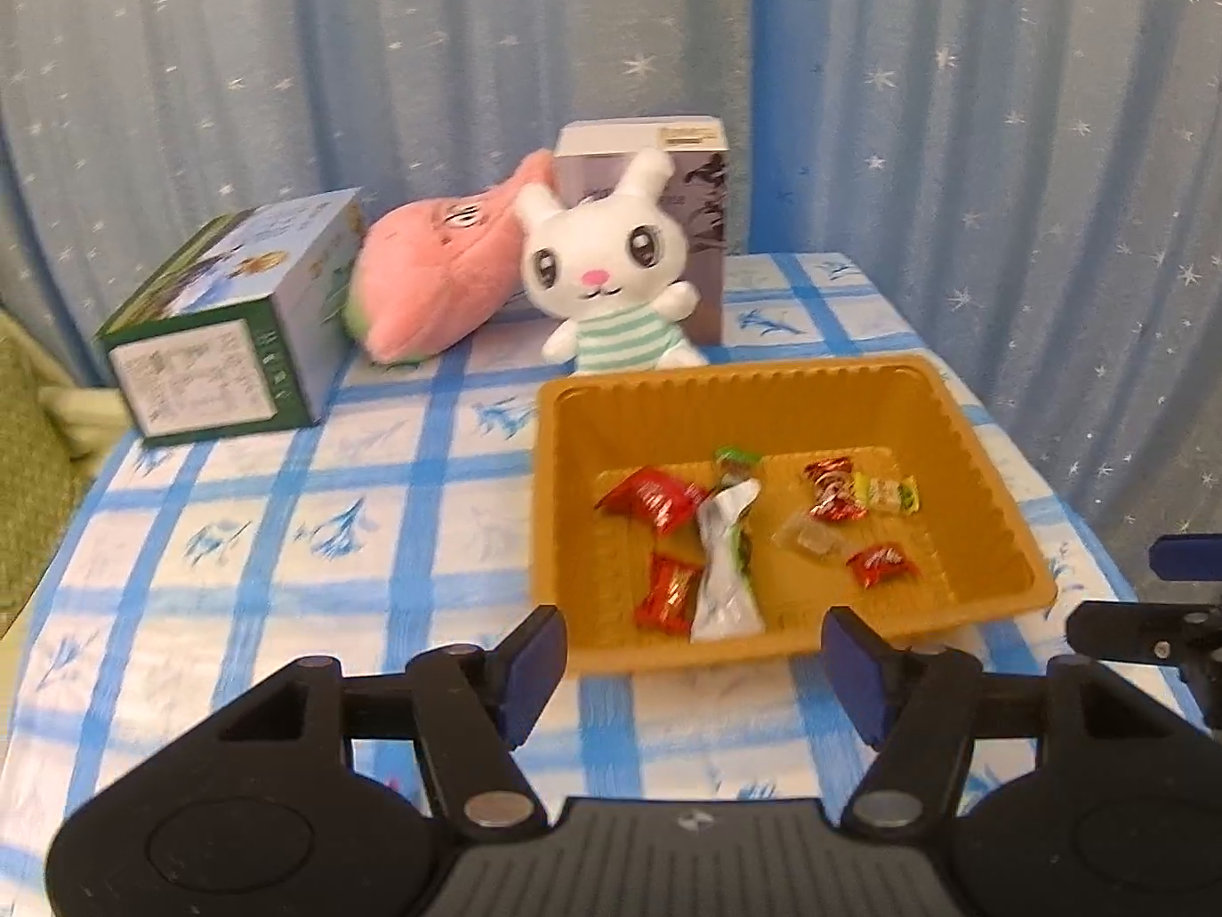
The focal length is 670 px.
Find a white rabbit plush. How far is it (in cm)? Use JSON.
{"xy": [605, 262], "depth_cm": 45.1}
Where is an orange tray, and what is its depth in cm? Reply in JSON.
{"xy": [887, 411], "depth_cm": 46.7}
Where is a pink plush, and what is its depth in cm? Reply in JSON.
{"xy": [437, 266], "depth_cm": 51.2}
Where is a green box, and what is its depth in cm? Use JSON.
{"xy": [229, 342], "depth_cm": 43.1}
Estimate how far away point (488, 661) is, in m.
0.101
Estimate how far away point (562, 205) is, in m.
0.495
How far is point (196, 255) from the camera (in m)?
0.500
